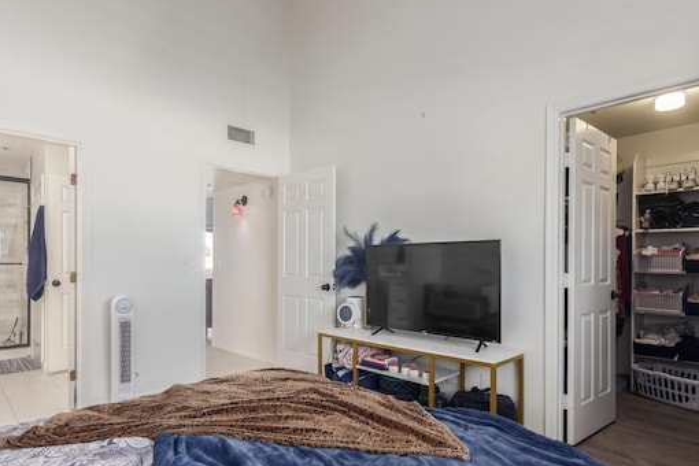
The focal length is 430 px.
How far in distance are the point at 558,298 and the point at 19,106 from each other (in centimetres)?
387

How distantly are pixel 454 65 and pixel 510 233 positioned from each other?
1362mm

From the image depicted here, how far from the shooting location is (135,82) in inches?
142

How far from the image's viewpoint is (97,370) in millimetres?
3295

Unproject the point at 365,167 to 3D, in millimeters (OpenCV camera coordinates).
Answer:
(140, -573, 3879)

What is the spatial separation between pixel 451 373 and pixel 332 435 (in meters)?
1.83

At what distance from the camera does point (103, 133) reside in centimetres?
343

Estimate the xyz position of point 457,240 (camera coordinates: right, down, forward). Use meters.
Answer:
(0.79, 0.06, 3.18)

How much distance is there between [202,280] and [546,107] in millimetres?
3082

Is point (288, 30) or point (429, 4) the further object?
point (288, 30)

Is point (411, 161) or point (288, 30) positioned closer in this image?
point (411, 161)

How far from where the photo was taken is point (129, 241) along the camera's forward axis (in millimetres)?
3505

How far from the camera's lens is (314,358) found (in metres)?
3.96

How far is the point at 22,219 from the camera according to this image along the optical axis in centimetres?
597

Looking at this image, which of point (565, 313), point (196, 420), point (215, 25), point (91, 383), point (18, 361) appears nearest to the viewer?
point (196, 420)

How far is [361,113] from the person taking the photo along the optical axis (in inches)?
156

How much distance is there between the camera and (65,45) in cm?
327

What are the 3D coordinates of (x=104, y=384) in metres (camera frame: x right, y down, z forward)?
(-1.92, 1.19, 3.31)

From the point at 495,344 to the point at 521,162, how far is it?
125 cm

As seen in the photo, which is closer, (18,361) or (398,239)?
(398,239)

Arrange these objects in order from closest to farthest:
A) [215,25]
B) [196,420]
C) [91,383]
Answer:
[196,420], [91,383], [215,25]

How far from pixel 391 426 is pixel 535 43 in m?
2.63

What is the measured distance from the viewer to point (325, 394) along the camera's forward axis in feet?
5.25
